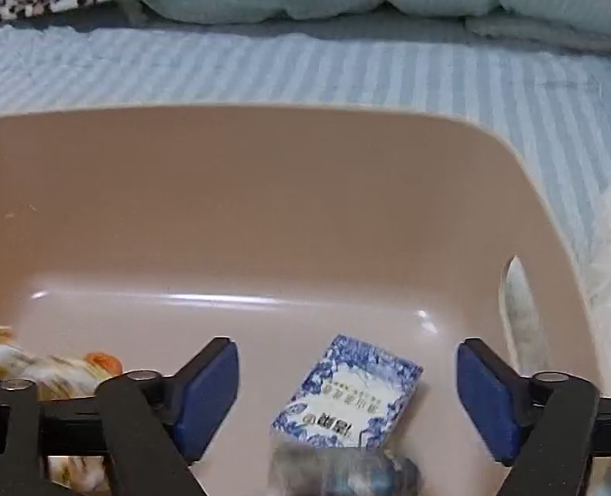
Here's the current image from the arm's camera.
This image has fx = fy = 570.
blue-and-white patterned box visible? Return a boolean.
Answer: True
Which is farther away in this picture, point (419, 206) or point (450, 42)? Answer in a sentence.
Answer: Measured from the camera, the farther of point (419, 206) and point (450, 42) is point (450, 42).
